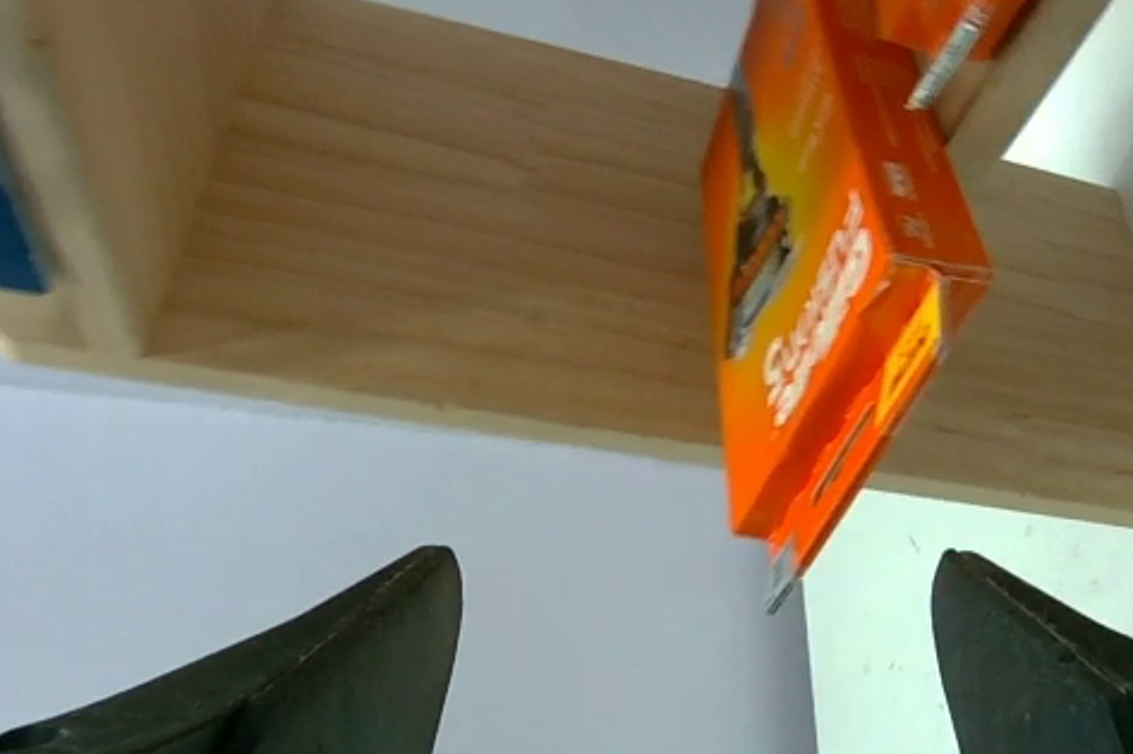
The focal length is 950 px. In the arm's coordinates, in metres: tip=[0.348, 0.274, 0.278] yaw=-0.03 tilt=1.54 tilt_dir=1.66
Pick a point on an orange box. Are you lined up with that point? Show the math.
Orange box: at (849, 262)
Going straight down, the gripper lands: right of the picture
Gap right in the picture: about -0.004 m
Gap up in the picture: about 0.078 m
Picture right, in the arm's axes = (cos(yaw), sin(yaw)) = (cos(-0.03), sin(-0.03)) = (1.000, -0.030)
Picture up, in the arm's axes = (-sin(yaw), cos(yaw)) = (0.030, 1.000)
Move = gap right * picture right + gap up * picture up = -0.004 * (1.000, -0.030) + 0.078 * (0.030, 1.000) = (-0.002, 0.078) m
New position = tip + move = (0.348, 0.274) + (-0.002, 0.078) = (0.346, 0.352) m
Distance to move = sqrt((-0.002)^2 + 0.078^2) = 0.078 m
Lined up (within 0.02 m)? 0.078 >= 0.02, so no
